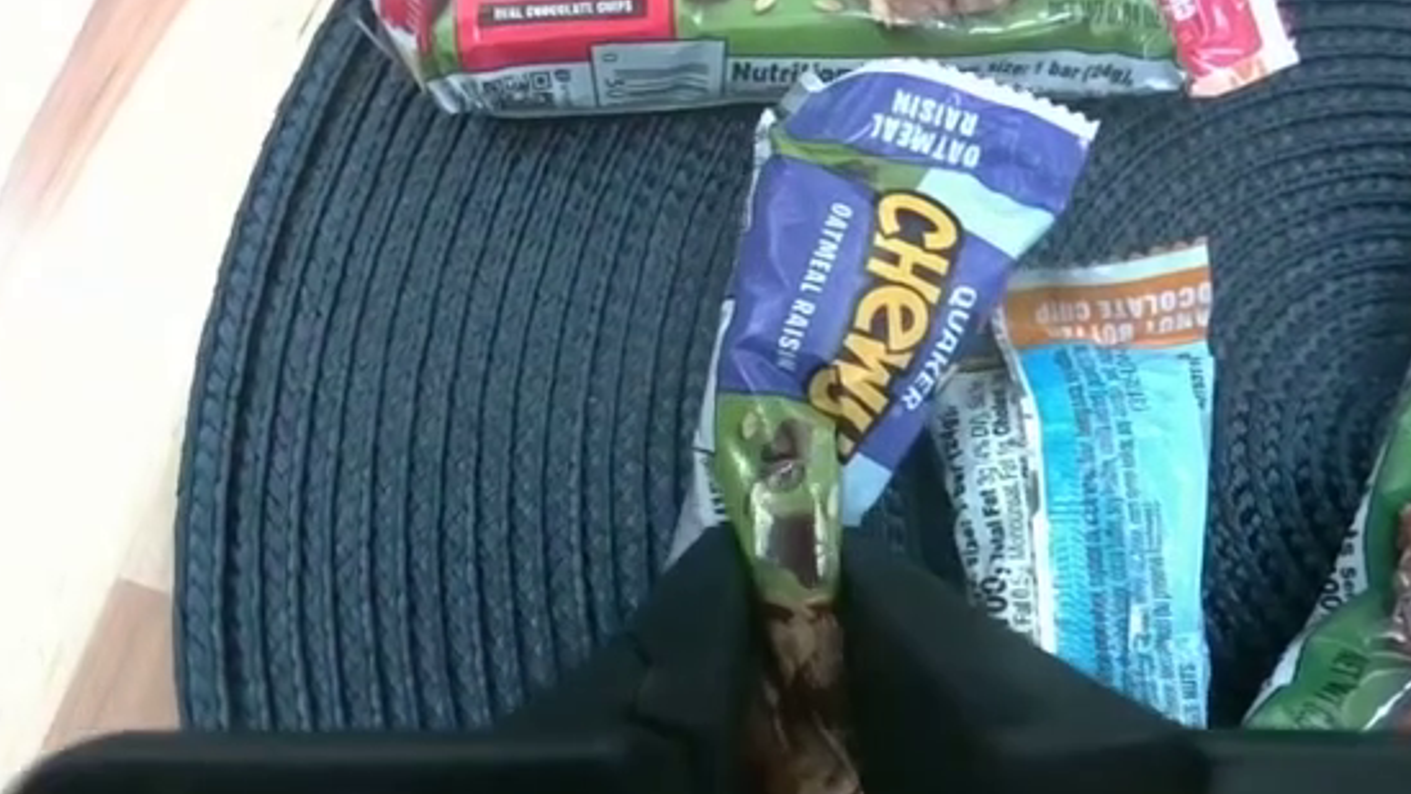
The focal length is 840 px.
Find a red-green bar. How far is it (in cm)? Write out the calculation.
Pixel: (803, 1)
Endpoints: (381, 33), (1286, 33)
Apparent size = 1286 - 381 = 905 px
Physical size ~ 13.0 cm
Distance = focal length * physical size / apparent size = 840 * 13.0 / 905 = 12.1 cm
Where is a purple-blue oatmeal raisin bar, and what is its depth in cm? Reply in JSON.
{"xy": [893, 245], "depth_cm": 9.9}
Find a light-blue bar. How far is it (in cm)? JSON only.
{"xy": [1111, 463], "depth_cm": 10.2}
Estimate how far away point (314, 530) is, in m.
0.116
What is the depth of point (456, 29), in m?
0.115
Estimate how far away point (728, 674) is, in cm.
7.3
